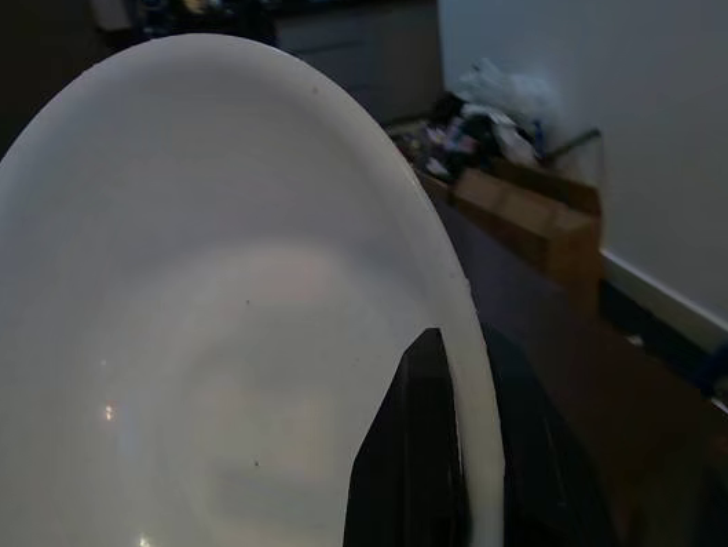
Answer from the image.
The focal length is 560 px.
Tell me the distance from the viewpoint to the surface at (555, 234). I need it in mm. 1125 millimetres
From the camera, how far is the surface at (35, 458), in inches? 5.4 inches
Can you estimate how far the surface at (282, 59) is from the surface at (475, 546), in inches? 2.9 inches
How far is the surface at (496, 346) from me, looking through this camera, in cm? 8.3 centimetres
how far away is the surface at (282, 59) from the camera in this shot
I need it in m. 0.088 metres
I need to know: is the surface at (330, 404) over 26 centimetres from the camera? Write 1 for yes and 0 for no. 0
